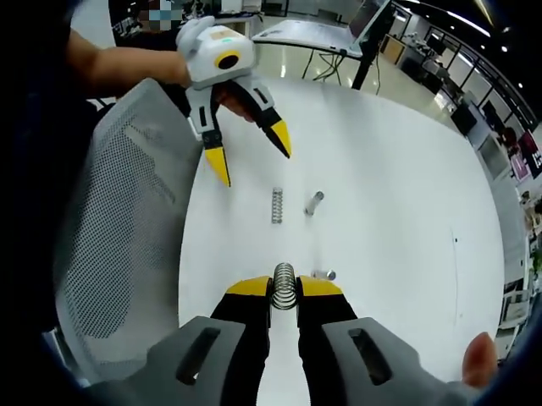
What's the depth to the spot at pixel [392, 82]? Use inches.
86.1 inches

what is the distance from camera to the spot at pixel [329, 143] minus the distance to the spot at pixel [135, 164]
Use inches.
5.7 inches

The spot at pixel [402, 146] is how far from the camera? Use inches.
14.5 inches

Where along the depth axis is the spot at pixel [166, 214], counting from the camera? Use inches.
9.9 inches

How far does the spot at pixel [314, 216] lie from the point of view of this shot? Use inches.
10.6 inches

Distance from the spot at pixel [314, 216] to the spot at pixel [392, 82]? Use inches.
137.3 inches

In the actual world, the spot at pixel [172, 77] is how far from the spot at pixel [166, 214]? Use inches.
8.6 inches

